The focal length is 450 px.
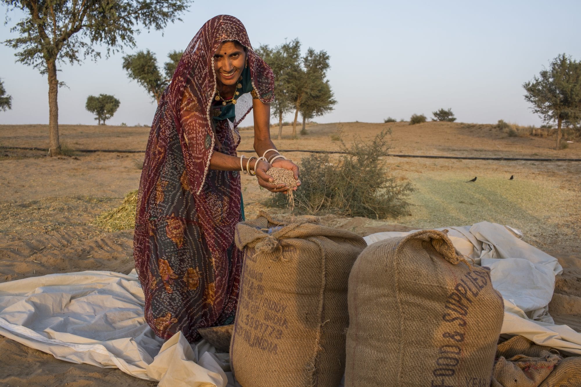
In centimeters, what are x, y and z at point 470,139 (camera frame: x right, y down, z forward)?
(835, -252, 2072)

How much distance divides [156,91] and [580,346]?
2566 cm

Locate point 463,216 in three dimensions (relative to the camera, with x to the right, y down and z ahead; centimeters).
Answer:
(234, 31, 603)

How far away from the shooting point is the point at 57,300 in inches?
114

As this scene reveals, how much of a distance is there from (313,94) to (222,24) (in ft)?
67.9

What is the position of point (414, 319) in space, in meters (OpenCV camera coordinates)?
(0.44, 0.45, 1.60)

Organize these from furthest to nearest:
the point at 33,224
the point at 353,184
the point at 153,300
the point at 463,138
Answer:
1. the point at 463,138
2. the point at 353,184
3. the point at 33,224
4. the point at 153,300

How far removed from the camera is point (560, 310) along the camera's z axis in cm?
288

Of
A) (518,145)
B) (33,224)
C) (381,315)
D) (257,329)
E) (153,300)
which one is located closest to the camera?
(381,315)

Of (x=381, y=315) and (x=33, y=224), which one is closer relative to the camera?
(x=381, y=315)

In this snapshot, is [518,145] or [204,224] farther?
[518,145]

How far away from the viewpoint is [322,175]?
6309mm

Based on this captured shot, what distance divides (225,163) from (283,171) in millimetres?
344

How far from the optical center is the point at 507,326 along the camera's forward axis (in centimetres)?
210

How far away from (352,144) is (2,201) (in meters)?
5.15

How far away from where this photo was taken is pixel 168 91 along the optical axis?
2.45 metres

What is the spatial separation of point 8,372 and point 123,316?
765mm

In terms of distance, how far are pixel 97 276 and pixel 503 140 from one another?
19.8 metres

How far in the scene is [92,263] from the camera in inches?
159

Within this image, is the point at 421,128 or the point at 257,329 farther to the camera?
the point at 421,128

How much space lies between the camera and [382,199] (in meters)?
6.08

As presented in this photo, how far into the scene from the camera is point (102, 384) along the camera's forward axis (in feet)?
6.63

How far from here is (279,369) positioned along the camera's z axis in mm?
1883
